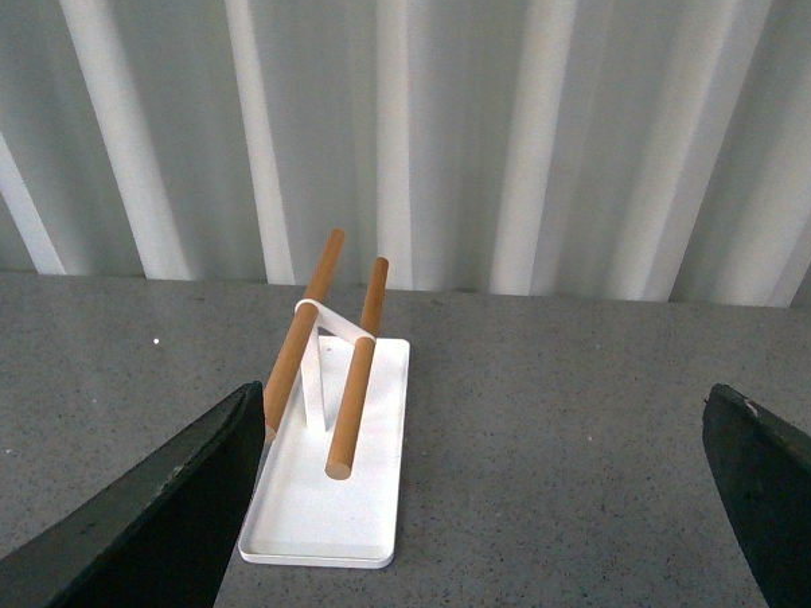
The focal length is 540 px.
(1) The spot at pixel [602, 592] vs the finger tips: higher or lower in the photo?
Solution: lower
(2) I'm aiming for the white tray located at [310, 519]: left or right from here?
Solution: left
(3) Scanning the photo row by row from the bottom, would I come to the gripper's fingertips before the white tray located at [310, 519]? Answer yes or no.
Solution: no
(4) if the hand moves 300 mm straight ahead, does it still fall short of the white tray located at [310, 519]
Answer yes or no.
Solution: no
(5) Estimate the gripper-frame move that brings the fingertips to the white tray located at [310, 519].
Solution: 98 mm left, 276 mm down and 183 mm forward
